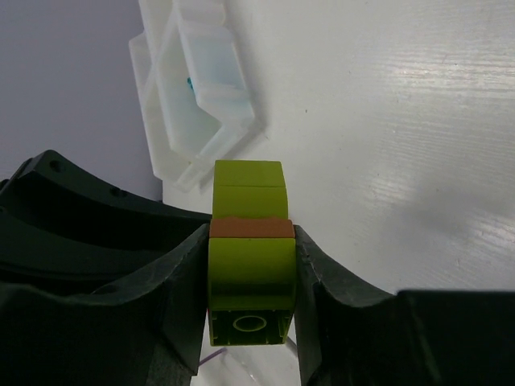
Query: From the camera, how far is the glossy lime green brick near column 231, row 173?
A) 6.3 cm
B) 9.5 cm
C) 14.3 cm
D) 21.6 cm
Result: C
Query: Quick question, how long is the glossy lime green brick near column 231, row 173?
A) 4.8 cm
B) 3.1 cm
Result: B
